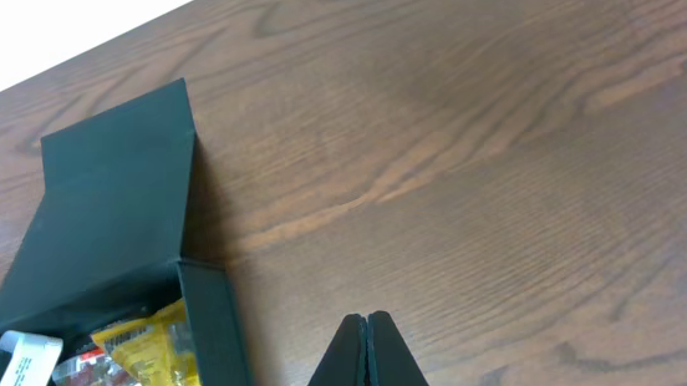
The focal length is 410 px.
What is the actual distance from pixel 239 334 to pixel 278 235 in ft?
0.336

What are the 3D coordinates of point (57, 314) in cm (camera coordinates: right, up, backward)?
(-26.4, -11.2, -38.2)

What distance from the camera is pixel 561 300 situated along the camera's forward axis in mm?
346

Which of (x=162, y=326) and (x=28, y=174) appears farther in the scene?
(x=28, y=174)

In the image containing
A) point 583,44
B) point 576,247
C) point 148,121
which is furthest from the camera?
point 148,121

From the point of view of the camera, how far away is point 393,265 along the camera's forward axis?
38.7 cm

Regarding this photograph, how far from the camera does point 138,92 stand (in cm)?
51.1

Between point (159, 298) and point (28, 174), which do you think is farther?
point (28, 174)

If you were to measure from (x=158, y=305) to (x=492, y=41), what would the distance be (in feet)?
1.474

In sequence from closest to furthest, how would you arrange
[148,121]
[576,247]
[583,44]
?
[576,247], [583,44], [148,121]

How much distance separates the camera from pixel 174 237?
1.225 ft

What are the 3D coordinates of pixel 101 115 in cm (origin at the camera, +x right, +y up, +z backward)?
(-30.1, 9.7, -51.5)

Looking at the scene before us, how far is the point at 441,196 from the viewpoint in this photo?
39.4cm

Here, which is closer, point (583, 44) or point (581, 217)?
point (581, 217)

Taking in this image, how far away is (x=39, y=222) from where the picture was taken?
46.6 centimetres

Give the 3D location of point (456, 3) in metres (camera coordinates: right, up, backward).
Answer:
(0.127, 0.213, -0.447)

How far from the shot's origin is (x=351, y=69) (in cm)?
45.3

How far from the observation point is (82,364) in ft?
1.321

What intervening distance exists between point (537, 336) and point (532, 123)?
201mm

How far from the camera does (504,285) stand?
360 mm

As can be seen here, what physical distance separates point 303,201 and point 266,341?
0.469ft

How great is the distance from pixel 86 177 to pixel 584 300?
552 millimetres

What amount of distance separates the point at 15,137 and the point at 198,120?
0.851 feet
